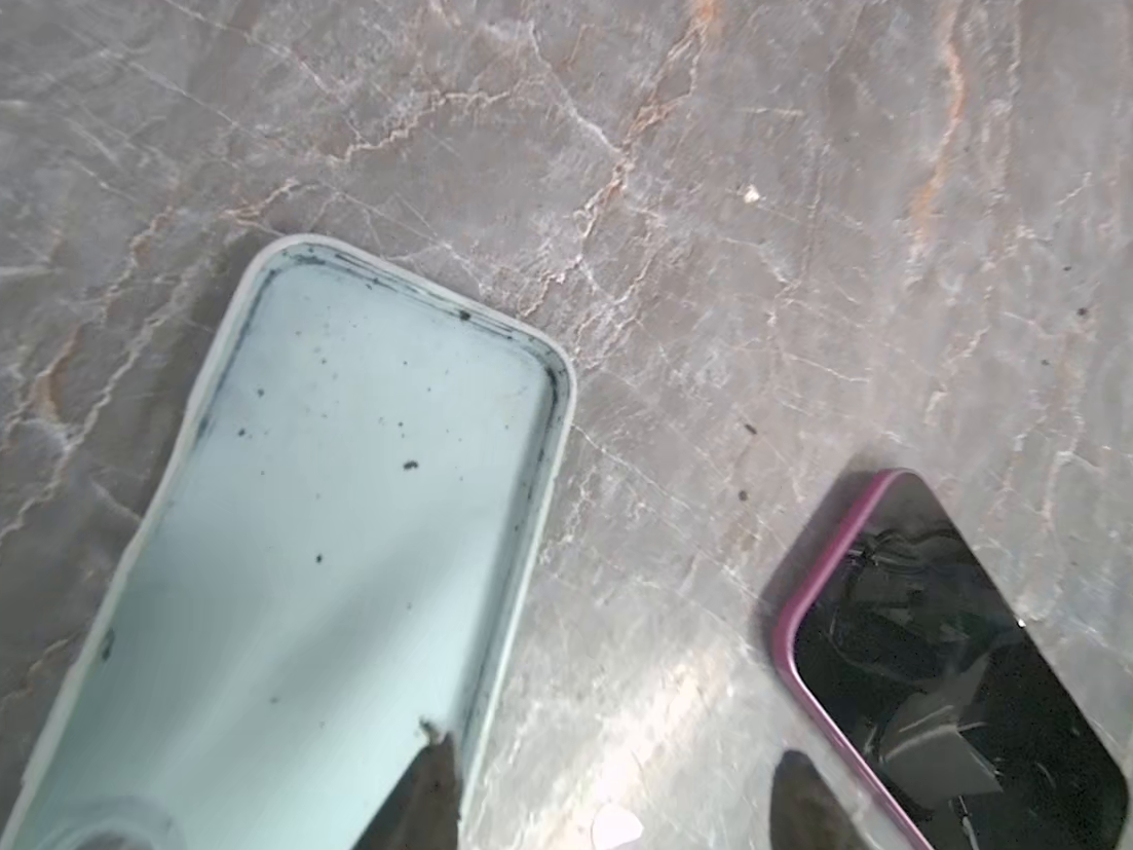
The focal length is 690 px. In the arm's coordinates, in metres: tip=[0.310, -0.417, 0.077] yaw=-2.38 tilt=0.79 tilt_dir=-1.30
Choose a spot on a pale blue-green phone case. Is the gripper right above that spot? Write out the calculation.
Pale blue-green phone case: pixel (313, 590)
Going straight down, the gripper lands at: (479, 689)
Gap right in the image ≈ -0.036 m
Gap up in the image ≈ 0.022 m
Image right, in the arm's axes = (cos(yaw), sin(yaw)) = (cos(-2.38), sin(-2.38)) = (-0.724, -0.690)
Image up, in the arm's axes = (-sin(yaw), cos(yaw)) = (0.690, -0.724)
Move = gap right * image right + gap up * image up = -0.036 * (-0.724, -0.690) + 0.022 * (0.690, -0.724) = (0.041, 0.009) m
Target = tip + move = (0.310, -0.417) + (0.041, 0.009) = (0.351, -0.408) m
Distance to move = sqrt(0.041^2 + 0.009^2) = 0.042 m
Lined up (within 0.02 m)? 0.042 >= 0.02, so no
